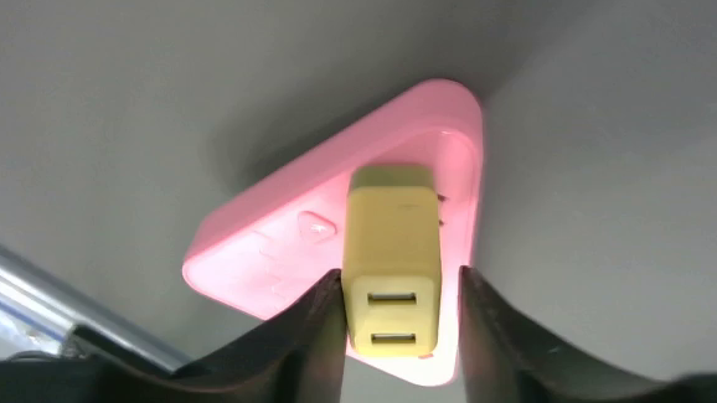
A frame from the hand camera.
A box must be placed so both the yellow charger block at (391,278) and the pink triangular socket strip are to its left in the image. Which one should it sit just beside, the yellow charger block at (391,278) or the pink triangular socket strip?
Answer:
the yellow charger block
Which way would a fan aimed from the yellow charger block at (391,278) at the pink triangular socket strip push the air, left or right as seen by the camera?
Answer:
left
